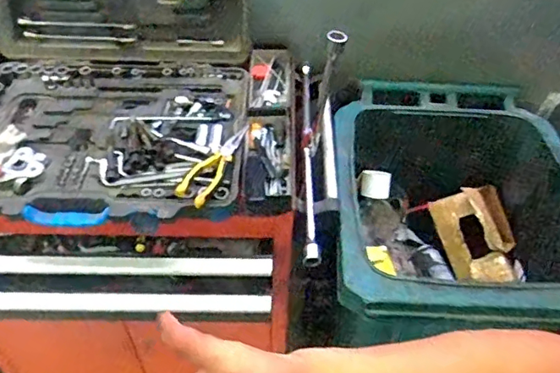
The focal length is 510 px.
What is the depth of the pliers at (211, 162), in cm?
83.4
